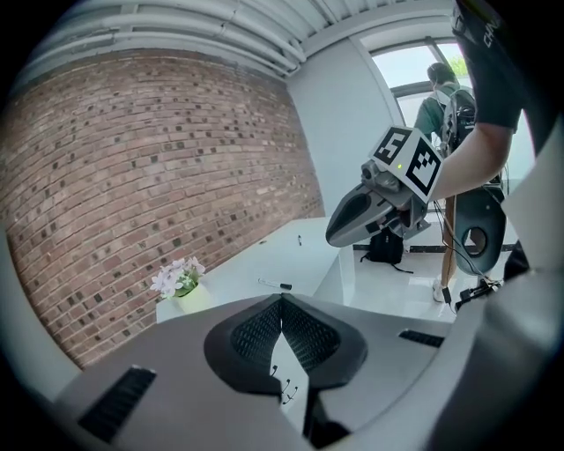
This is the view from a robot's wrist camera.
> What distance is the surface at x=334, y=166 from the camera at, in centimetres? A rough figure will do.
159 centimetres
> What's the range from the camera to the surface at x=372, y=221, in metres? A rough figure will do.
0.16 metres
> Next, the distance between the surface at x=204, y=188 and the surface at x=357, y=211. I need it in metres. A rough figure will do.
0.84 metres
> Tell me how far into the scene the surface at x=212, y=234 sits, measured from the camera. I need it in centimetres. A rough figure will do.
78 centimetres
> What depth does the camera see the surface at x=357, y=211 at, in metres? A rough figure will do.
0.20 metres
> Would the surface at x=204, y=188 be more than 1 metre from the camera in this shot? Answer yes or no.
No
